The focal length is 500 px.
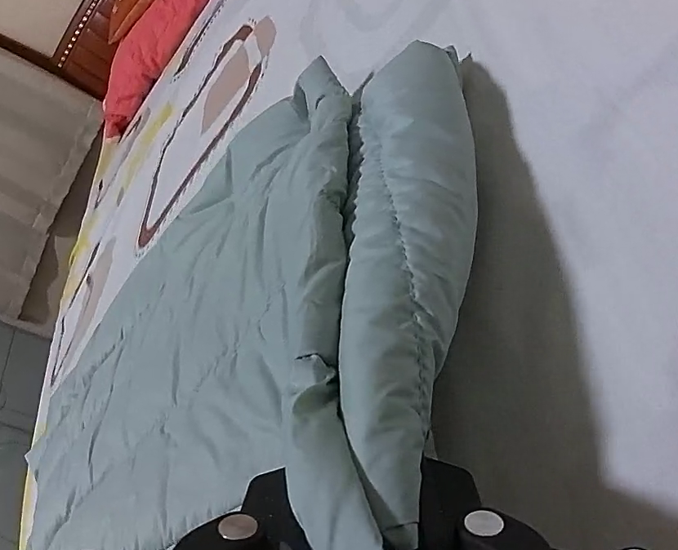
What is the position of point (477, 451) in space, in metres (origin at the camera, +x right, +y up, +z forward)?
(0.036, -0.046, 0.123)

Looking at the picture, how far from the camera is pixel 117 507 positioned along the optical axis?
0.248m

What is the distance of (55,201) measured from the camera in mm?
1873

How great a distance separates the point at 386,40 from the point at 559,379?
212 millimetres

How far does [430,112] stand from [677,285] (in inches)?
3.76

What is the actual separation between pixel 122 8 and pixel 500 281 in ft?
5.106

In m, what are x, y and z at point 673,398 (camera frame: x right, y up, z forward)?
(0.072, -0.026, 0.089)

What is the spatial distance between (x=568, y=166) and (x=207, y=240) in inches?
8.72

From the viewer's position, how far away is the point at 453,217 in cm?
13.4

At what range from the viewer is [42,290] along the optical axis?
2.285 m

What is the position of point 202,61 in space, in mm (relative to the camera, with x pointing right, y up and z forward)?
(-207, 325, 697)

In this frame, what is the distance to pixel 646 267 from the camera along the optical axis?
10.6 centimetres

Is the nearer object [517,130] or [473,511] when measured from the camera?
[473,511]

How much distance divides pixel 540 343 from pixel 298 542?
8.0 cm

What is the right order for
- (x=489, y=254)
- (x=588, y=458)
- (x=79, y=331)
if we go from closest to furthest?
(x=588, y=458)
(x=489, y=254)
(x=79, y=331)

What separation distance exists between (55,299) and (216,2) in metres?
2.011

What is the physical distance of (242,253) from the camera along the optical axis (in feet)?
0.813

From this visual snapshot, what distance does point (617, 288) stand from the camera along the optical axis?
0.110 metres

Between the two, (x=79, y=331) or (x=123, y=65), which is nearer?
(x=79, y=331)

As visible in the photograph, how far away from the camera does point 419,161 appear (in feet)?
0.482

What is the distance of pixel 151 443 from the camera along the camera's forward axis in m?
0.241

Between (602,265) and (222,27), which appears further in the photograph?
(222,27)

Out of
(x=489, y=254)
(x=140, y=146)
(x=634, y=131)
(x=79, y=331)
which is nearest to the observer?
(x=634, y=131)
